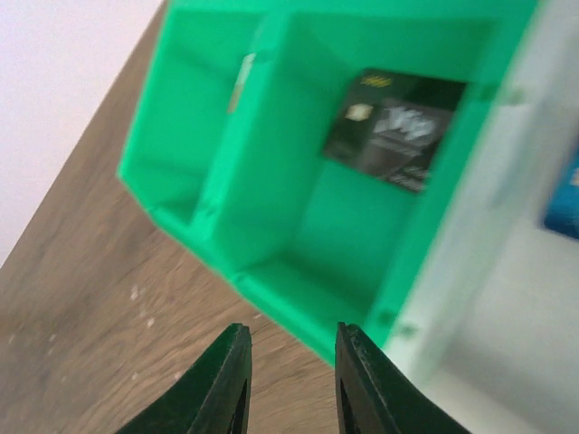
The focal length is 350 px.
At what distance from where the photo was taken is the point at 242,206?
214mm

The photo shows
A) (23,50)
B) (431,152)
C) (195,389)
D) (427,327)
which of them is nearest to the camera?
(195,389)

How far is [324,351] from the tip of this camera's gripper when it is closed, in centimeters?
10.7

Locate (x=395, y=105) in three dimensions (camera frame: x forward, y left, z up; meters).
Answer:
(0.205, -0.063, 0.065)

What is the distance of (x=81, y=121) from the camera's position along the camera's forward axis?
1.696 feet

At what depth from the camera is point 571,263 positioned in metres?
0.160

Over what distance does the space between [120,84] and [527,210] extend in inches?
19.25

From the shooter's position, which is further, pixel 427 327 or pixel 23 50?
pixel 23 50

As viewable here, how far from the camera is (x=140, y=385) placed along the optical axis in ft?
1.198

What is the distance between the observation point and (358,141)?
0.218 m

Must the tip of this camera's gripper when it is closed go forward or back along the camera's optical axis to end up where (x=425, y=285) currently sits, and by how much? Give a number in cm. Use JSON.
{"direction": "forward", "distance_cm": 3.0}

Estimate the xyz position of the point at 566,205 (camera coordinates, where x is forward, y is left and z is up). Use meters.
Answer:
(0.157, -0.125, 0.005)

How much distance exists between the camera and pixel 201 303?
0.320 m

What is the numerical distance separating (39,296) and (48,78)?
1.125 ft

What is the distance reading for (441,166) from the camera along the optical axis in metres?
0.127

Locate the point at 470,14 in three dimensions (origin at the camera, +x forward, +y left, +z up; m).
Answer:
(0.126, -0.066, 0.073)

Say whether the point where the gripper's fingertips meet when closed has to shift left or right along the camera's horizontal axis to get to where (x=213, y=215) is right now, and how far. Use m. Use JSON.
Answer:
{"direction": "left", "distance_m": 0.045}

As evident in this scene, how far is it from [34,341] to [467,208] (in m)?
0.668

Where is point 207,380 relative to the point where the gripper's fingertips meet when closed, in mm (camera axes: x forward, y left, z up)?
(-31, 16, 5)

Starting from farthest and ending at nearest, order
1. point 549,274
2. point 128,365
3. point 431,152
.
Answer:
1. point 128,365
2. point 431,152
3. point 549,274

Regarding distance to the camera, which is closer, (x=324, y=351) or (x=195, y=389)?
(x=195, y=389)

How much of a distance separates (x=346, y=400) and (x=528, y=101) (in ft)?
0.360

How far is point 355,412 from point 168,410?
0.042m

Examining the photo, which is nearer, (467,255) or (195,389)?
(195,389)

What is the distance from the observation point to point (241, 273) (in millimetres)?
228

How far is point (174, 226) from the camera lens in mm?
284

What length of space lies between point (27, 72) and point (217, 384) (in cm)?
52.4
